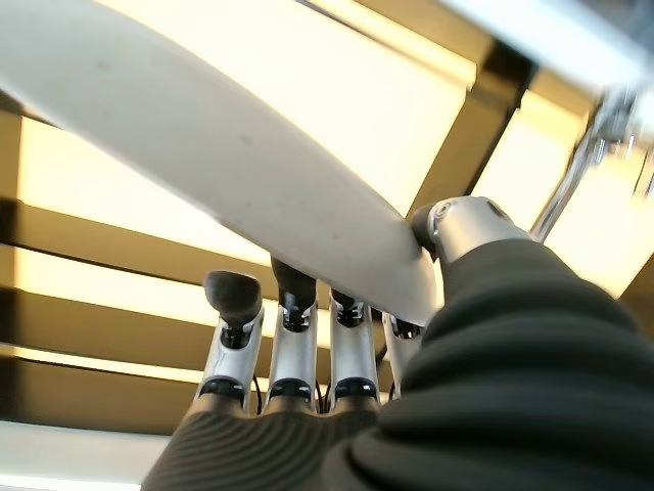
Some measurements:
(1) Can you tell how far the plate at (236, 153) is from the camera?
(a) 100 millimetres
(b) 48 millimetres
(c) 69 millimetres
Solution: (c) 69 millimetres
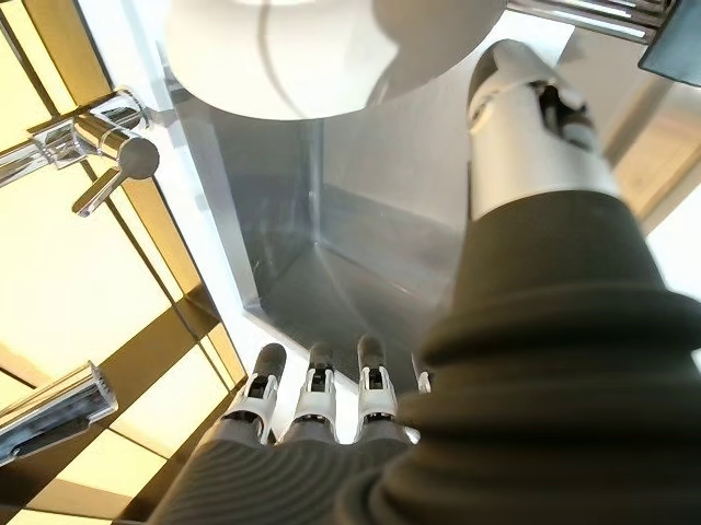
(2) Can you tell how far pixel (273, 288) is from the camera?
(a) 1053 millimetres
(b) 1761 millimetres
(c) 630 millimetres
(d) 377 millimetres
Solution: (c) 630 millimetres
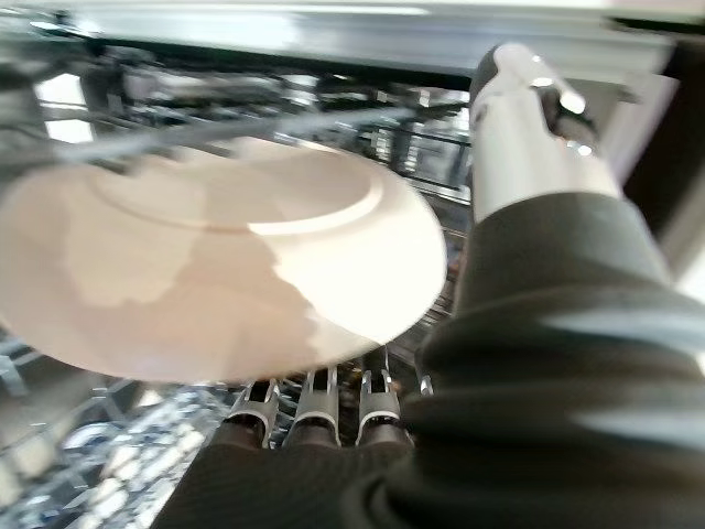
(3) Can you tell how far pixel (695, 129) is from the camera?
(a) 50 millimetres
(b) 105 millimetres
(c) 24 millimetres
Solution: (b) 105 millimetres
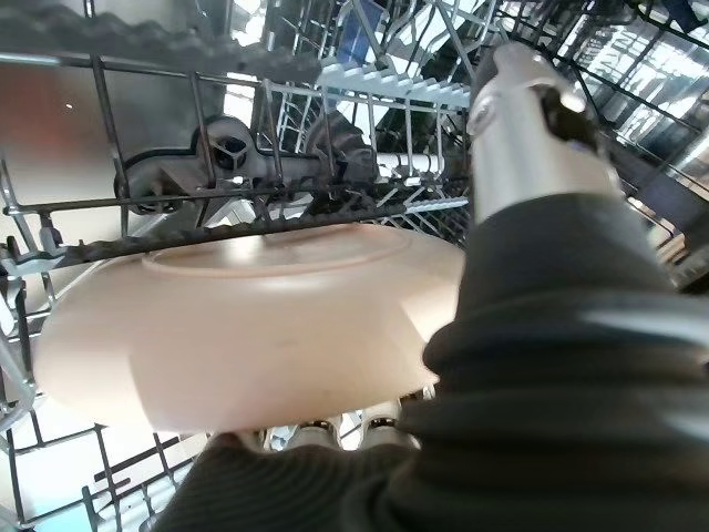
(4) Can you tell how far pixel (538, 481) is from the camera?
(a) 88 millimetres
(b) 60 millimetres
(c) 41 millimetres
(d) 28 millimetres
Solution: (c) 41 millimetres
